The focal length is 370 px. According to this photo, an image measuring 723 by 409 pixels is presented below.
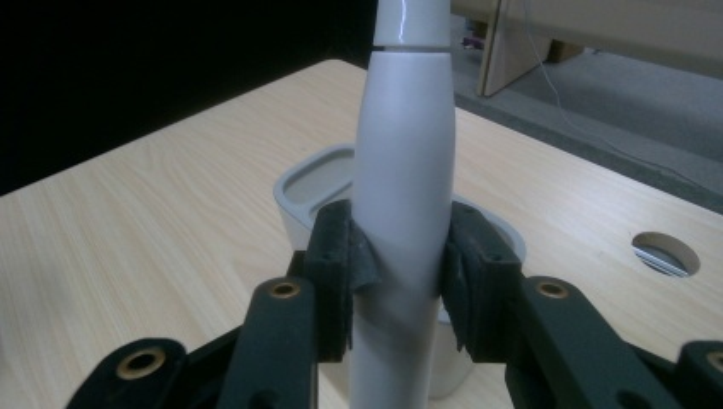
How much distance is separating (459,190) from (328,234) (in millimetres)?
323

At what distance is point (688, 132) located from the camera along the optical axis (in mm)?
1490

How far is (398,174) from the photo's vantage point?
83 mm

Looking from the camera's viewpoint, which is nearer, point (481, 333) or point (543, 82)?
point (481, 333)

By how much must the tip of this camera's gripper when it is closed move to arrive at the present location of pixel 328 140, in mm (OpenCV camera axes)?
(-49, -85, 347)

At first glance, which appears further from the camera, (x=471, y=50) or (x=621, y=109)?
(x=471, y=50)

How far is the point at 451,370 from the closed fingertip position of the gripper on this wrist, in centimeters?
15.0

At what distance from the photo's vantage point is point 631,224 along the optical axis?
34.2 centimetres

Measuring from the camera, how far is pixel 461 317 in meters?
0.081

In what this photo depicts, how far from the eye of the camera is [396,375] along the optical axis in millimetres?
97

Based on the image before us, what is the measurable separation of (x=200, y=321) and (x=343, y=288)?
26.6 cm

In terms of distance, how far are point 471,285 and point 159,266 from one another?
331mm

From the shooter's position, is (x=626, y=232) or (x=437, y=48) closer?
(x=437, y=48)

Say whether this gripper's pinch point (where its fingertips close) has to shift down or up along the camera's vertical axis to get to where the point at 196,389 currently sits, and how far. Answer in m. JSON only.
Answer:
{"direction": "down", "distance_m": 0.025}

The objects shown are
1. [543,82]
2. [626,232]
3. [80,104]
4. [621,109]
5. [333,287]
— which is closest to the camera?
[333,287]

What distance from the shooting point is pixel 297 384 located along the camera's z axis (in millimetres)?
49

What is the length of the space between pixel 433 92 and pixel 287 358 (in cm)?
5.9

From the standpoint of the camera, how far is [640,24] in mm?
1238

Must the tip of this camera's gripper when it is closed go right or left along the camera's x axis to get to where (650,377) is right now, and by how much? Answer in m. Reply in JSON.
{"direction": "right", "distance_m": 0.030}

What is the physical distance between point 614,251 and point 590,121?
4.980 ft

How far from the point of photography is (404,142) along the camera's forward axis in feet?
0.265

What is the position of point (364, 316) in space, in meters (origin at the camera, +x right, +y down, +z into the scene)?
(0.001, 0.029, 0.095)

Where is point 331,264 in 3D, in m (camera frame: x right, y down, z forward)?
(-0.006, 0.012, 0.072)

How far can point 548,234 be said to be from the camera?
0.338m

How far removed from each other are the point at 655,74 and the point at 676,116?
0.397 metres

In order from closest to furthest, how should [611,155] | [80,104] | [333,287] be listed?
[333,287], [80,104], [611,155]

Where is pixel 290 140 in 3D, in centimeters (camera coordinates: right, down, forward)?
(-8.8, -8.0, 46.4)
